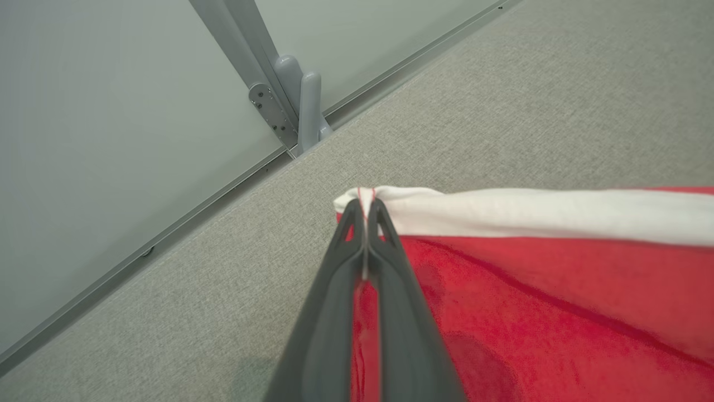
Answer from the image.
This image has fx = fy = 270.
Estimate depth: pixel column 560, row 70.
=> 19.4 cm
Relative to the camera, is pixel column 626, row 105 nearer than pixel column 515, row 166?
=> no
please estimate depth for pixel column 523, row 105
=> 17.7 cm
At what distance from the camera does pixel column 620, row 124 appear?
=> 17.6 cm
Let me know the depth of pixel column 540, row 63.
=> 19.5 cm
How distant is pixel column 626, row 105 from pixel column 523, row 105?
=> 8.3 cm
